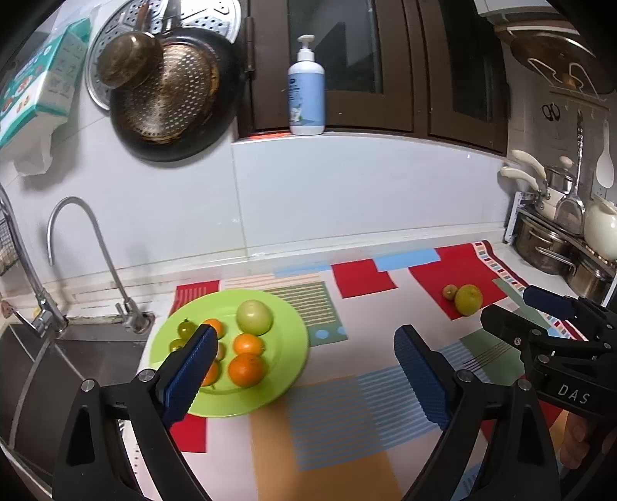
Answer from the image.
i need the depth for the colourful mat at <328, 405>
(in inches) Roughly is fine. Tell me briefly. The depth of the colourful mat at <328, 405> is 9 in.
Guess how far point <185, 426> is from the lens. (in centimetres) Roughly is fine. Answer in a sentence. The estimated depth of point <185, 426> from the camera is 19 cm.
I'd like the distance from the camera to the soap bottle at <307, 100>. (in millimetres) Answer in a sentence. The soap bottle at <307, 100> is at a depth of 319 mm.
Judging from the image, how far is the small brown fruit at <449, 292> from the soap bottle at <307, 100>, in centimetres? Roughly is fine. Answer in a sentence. The vector from the small brown fruit at <449, 292> to the soap bottle at <307, 100> has a length of 40 cm.
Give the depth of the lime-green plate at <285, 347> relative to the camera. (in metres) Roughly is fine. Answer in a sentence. Measured from the camera, the lime-green plate at <285, 347> is 0.29 m away.
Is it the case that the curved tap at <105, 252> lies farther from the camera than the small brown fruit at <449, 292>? Nope
